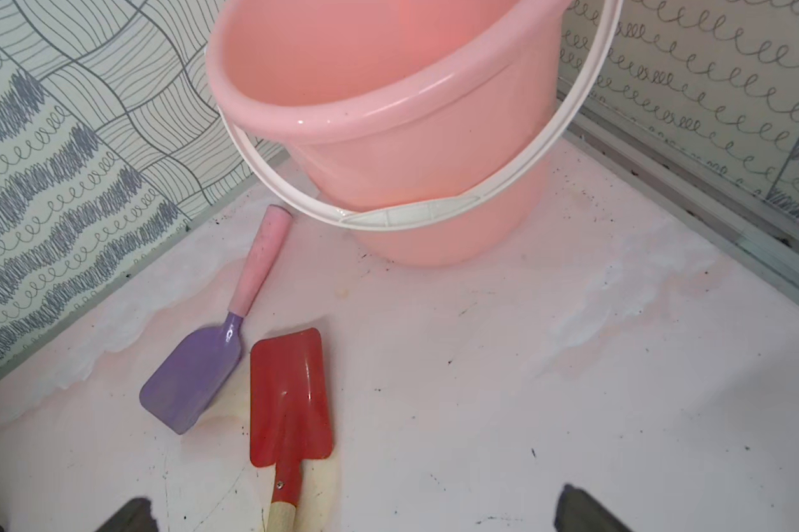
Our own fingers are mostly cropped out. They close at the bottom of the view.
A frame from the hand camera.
Would the gripper have to move left or right to meet the red spade at (288, 405)? left
In the direction the gripper is pointing, how far off is the purple scoop at (196, 378)? 225 millimeters
How far in front of the end effector tip, along its axis, is the red spade at (288, 405)? 184 millimeters
am i left of the purple scoop at (196, 378) no
